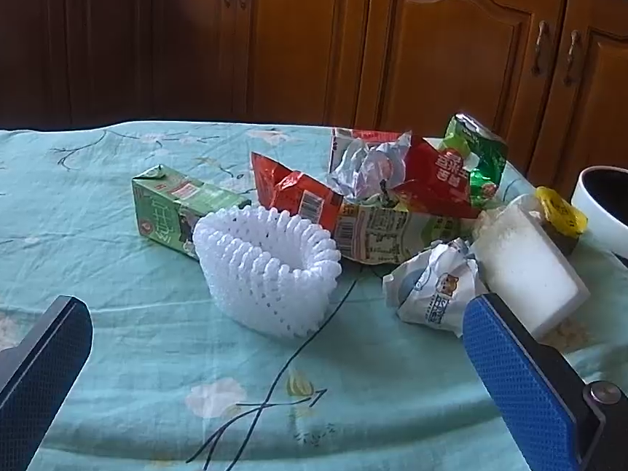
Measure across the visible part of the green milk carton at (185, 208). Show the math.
True size: about 6.0 cm
Opposite edges: (171, 247), (196, 179)
Size in the image = sqrt((196 - 171)^2 + (247 - 179)^2) = 72 px
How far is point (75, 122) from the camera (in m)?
1.527
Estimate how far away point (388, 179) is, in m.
0.362
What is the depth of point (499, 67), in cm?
87.1
